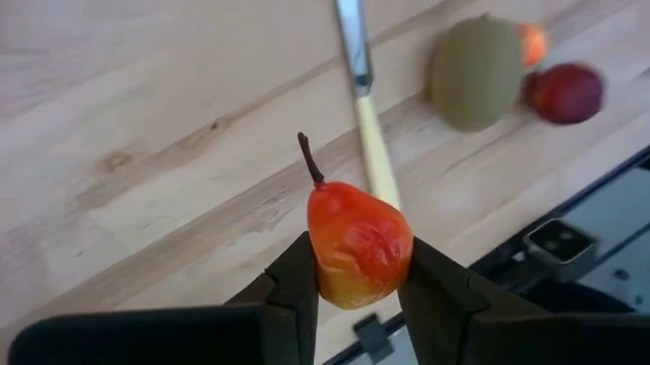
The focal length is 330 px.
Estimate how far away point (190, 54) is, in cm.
17.3
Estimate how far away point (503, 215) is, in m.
0.309
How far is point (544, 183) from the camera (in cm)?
31.4
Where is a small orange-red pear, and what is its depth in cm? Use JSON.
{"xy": [358, 243], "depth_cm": 8.3}
